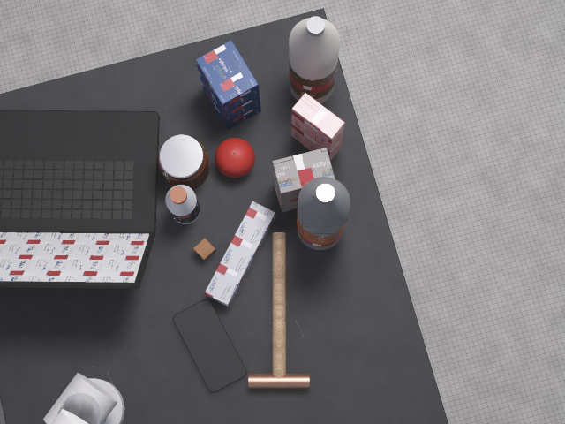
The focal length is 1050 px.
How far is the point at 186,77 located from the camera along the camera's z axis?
2.030 meters

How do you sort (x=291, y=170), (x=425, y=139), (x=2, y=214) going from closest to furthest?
1. (x=291, y=170)
2. (x=2, y=214)
3. (x=425, y=139)

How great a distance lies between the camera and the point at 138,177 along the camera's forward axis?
1981mm

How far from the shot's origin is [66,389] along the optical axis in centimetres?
177.8

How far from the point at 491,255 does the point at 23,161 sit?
1.257 meters

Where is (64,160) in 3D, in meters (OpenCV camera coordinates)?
(-0.412, -0.098, 1.988)

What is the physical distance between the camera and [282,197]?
6.045 ft

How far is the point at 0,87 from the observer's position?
278.0 cm

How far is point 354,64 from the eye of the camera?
2.785m

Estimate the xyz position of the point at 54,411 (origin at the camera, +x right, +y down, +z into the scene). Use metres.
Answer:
(-0.383, 0.334, 1.764)

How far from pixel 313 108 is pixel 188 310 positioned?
44.2 centimetres

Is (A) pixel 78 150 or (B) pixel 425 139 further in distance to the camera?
(B) pixel 425 139

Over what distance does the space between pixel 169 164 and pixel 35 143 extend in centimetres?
28.7

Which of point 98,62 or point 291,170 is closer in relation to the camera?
point 291,170

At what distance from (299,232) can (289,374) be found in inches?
10.13

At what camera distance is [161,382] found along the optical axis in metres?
1.921

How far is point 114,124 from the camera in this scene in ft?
6.565
